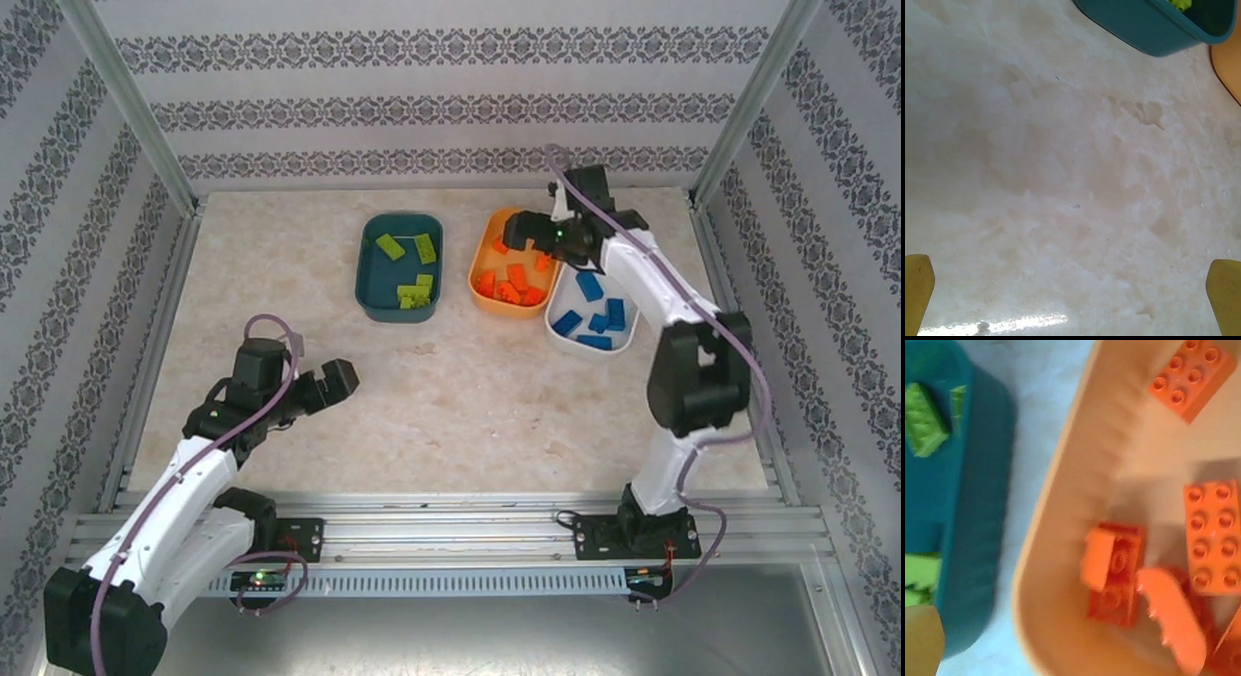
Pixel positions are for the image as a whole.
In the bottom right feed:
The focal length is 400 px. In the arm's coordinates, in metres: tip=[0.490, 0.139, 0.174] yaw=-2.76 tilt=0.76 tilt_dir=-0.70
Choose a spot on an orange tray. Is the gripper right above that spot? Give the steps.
Orange tray: pixel (1038, 562)
Spot straight below the gripper: (1233, 586)
Error right in the image ≈ -0.104 m
Error up in the image ≈ 0.013 m
Image right, in the arm's axes = (cos(yaw), sin(yaw)) = (cos(-2.76), sin(-2.76)) = (-0.928, -0.372)
Image up, in the arm's axes = (-sin(yaw), cos(yaw)) = (0.372, -0.928)
Move = error right × image right + error up × image up = -0.104 × (-0.928, -0.372) + 0.013 × (0.372, -0.928) = (0.101, 0.027) m
New position = tip + move = (0.490, 0.139) + (0.101, 0.027) = (0.591, 0.166) m
Distance to move = √(0.101² + 0.027²) = 0.105 m
Lined up (within 0.02 m)? 0.105 ≥ 0.02, so no
